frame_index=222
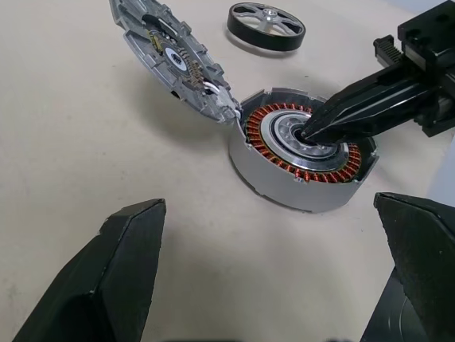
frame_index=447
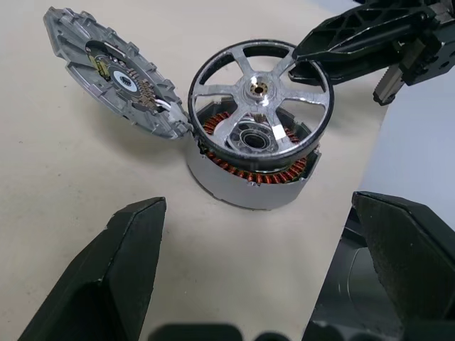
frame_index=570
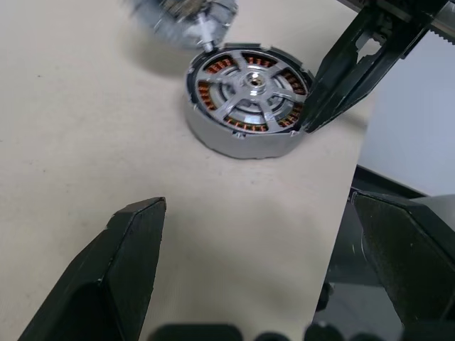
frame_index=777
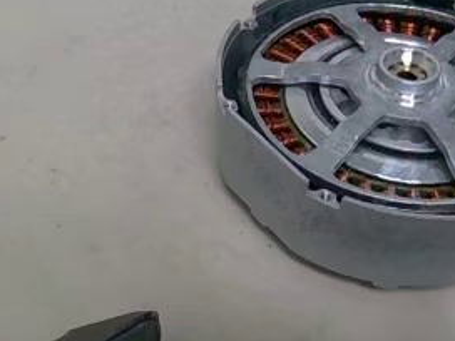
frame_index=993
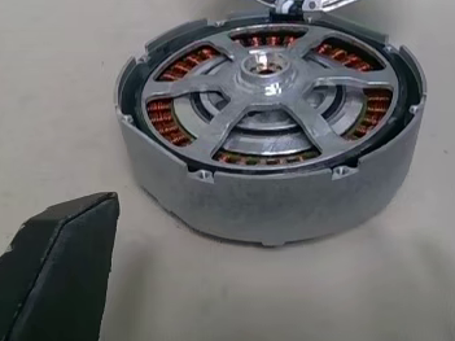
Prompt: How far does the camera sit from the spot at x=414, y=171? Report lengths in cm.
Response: 16.4cm

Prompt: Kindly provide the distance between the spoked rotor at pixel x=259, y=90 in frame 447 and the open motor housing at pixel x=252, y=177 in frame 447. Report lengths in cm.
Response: 5.0cm

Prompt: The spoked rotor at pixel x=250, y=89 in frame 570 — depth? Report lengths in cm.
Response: 18.1cm

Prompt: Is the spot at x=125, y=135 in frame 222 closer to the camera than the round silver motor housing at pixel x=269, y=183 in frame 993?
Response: no

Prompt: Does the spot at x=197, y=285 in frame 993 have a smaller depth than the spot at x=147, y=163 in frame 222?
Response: yes

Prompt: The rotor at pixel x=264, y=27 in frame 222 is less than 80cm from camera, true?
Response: yes

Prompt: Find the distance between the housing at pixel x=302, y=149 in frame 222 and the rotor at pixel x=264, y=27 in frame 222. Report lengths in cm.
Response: 19.5cm

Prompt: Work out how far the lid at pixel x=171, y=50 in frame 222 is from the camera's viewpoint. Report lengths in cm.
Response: 17.2cm

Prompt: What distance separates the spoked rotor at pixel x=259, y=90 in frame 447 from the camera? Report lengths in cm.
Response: 15.9cm

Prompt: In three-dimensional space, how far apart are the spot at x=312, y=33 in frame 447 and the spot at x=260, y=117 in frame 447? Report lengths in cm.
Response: 5.7cm

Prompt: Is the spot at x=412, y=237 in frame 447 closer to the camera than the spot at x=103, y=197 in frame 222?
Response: yes

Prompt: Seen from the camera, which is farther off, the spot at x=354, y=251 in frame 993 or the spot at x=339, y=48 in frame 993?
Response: the spot at x=339, y=48 in frame 993

